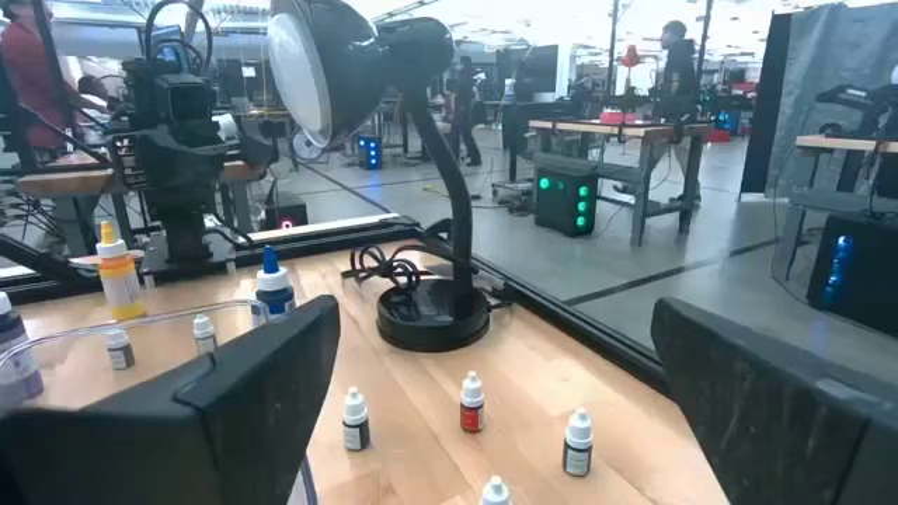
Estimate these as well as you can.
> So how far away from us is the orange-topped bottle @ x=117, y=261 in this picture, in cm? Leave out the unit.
52.3
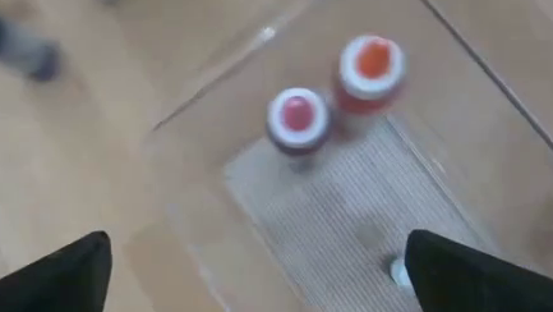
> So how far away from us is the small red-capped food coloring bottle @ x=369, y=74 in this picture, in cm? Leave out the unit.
18.9
